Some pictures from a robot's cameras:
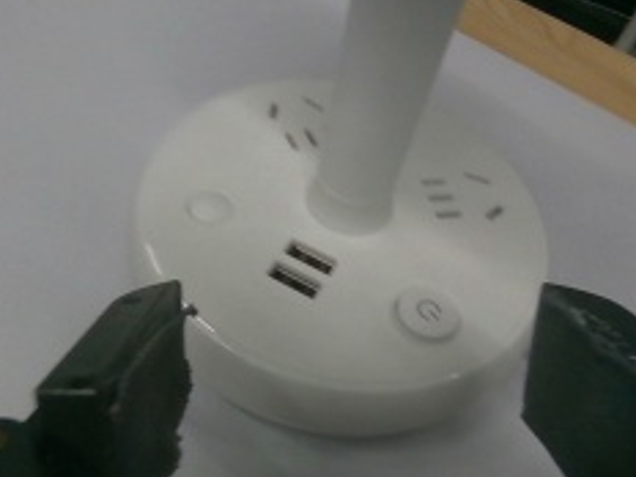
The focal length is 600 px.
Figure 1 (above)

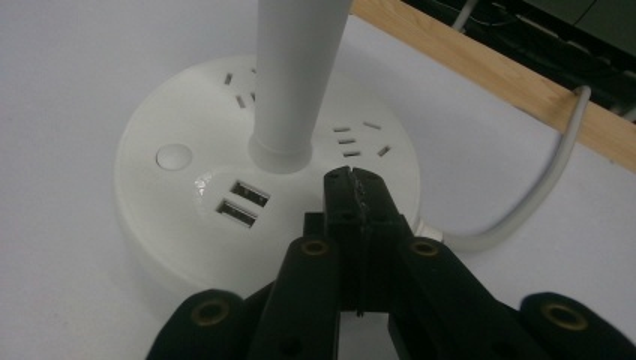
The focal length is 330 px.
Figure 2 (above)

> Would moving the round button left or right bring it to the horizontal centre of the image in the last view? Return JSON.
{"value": "right"}
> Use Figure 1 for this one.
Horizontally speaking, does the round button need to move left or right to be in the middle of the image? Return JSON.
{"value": "left"}
